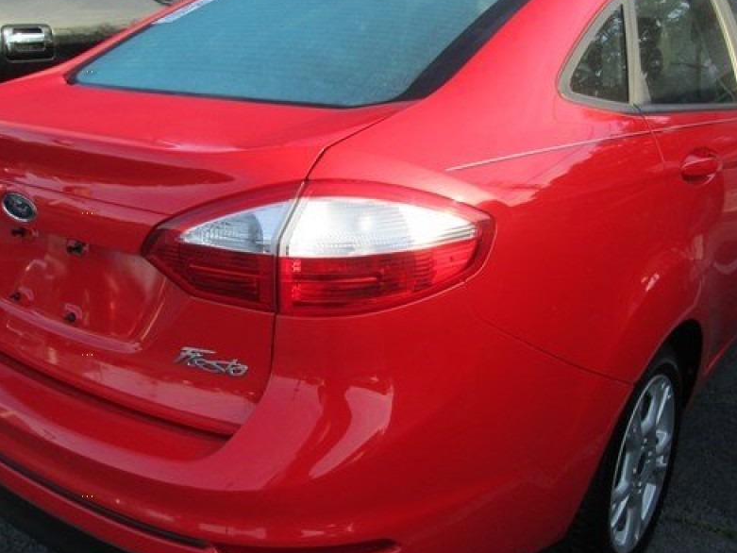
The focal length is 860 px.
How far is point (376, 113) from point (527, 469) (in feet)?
2.57

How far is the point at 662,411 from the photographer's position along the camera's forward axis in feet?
7.79

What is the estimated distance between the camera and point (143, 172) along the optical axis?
1617 mm

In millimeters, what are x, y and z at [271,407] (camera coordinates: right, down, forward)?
(-175, 234, 1551)

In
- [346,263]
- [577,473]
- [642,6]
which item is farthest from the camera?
[642,6]

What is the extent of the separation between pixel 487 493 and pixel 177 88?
1184 mm

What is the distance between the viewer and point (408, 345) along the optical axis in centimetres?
154

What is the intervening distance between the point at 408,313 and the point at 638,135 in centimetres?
87

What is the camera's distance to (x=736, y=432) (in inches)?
123

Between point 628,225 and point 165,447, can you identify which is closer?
point 165,447

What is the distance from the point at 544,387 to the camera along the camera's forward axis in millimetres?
1745

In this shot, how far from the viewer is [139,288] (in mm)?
1700

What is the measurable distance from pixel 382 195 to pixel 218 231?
30 cm

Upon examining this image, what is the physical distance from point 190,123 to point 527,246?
74cm

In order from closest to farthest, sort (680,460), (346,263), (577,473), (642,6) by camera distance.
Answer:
1. (346,263)
2. (577,473)
3. (642,6)
4. (680,460)

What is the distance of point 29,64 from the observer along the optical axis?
352 cm

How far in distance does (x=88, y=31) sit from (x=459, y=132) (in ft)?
8.72

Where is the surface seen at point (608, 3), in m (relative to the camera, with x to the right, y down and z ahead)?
(0.61, -0.69, 2.15)

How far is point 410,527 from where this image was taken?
160 centimetres

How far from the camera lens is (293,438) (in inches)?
60.2

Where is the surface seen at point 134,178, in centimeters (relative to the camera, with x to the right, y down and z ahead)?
(-44, -19, 162)

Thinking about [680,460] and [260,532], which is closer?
[260,532]

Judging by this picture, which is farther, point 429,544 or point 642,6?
point 642,6
